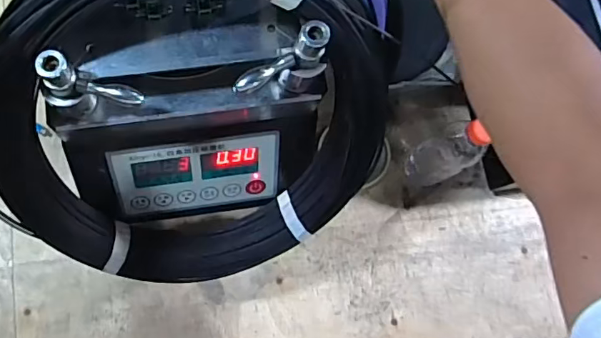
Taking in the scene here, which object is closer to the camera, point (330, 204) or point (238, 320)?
point (330, 204)

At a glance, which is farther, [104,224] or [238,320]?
[238,320]

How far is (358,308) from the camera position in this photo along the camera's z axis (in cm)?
60.1

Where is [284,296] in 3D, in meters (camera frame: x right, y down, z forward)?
(-0.022, 0.148, 0.585)

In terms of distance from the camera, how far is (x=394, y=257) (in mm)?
621

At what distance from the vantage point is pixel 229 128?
452 mm

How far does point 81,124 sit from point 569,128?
0.319 metres

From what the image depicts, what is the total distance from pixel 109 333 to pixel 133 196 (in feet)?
0.643

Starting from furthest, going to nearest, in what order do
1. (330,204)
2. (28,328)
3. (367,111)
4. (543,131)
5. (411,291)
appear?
(411,291), (28,328), (330,204), (367,111), (543,131)

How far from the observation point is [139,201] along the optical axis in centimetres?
44.9

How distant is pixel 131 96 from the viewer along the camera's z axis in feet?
1.100

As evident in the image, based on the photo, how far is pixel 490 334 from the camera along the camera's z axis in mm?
620

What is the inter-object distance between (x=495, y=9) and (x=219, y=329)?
42.1 cm

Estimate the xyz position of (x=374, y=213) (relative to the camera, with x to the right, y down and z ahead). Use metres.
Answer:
(0.085, 0.054, 0.628)

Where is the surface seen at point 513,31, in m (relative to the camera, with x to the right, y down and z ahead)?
(0.128, -0.085, 0.333)

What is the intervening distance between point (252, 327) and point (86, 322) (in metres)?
0.189

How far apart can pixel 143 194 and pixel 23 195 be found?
0.112 meters

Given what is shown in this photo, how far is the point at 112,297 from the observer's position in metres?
0.546

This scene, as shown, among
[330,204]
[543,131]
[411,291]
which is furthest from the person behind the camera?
[411,291]

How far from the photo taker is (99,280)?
1.789 feet

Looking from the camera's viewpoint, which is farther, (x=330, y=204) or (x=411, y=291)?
(x=411, y=291)

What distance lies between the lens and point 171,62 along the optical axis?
1.110 feet

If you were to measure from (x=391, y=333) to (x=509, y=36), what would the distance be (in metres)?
0.382
